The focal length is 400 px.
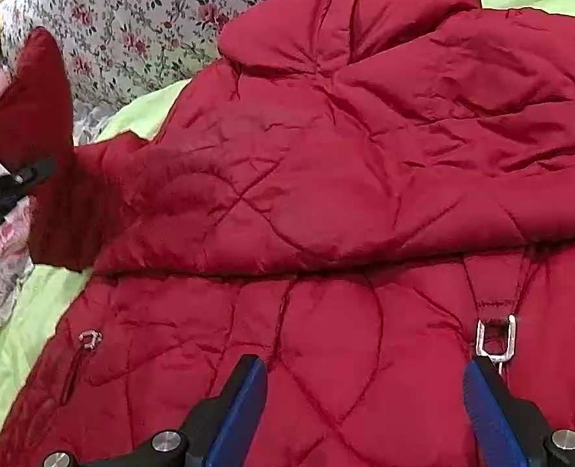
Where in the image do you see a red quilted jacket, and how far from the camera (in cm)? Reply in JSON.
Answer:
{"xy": [386, 215], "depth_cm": 21.0}

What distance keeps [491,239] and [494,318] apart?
3.9 centimetres

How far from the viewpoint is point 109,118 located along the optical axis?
2.169 ft

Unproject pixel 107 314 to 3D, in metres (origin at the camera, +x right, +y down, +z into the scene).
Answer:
(-0.160, 0.068, 0.323)

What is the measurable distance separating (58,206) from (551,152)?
0.393 m

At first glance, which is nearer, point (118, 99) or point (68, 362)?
point (68, 362)

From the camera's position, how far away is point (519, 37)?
191 mm

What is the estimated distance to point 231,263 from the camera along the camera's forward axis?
0.257m

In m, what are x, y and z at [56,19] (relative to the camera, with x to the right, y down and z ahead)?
(-0.404, -0.354, 0.521)

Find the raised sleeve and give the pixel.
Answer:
(34, 105)

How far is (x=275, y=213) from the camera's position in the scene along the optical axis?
24.2cm

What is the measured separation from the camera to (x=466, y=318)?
165 millimetres

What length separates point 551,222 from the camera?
15.7 centimetres

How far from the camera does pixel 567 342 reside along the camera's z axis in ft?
0.407

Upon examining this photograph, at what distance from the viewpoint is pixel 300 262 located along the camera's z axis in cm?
23.0

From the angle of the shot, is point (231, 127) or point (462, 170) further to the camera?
point (231, 127)

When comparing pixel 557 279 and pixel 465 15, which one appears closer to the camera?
pixel 557 279

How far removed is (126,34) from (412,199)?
524 mm

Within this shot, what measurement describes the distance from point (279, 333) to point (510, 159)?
6.41 inches
